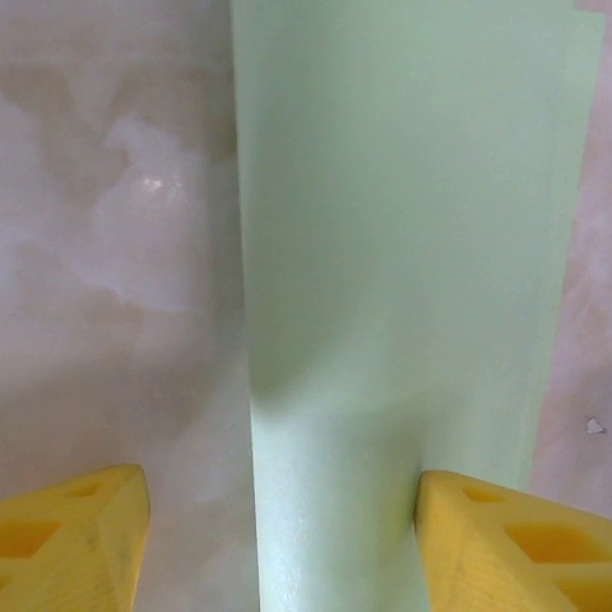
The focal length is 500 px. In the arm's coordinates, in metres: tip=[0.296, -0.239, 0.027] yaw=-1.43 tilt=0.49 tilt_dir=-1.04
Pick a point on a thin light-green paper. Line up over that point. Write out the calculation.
Thin light-green paper: pixel (412, 128)
Going straight down, the gripper lands at: (258, 462)
Gap right in the image ≈ 0.034 m
Gap up in the image ≈ 0.066 m
Image right, in the arm's axes = (cos(yaw), sin(yaw)) = (cos(-1.43), sin(-1.43)) = (0.140, -0.990)
Image up, in the arm's axes = (-sin(yaw), cos(yaw)) = (0.990, 0.140)
Move = gap right · image right + gap up · image up = 0.034 · (0.140, -0.990) + 0.066 · (0.990, 0.140) = (0.070, -0.024) m
Goal = tip + move = (0.296, -0.239) + (0.070, -0.024) = (0.366, -0.263) m
Distance to move = √(0.070² + (-0.024)²) = 0.074 m
Lined up before the move (within 0.02 m)? 0.074 ≥ 0.02, so no
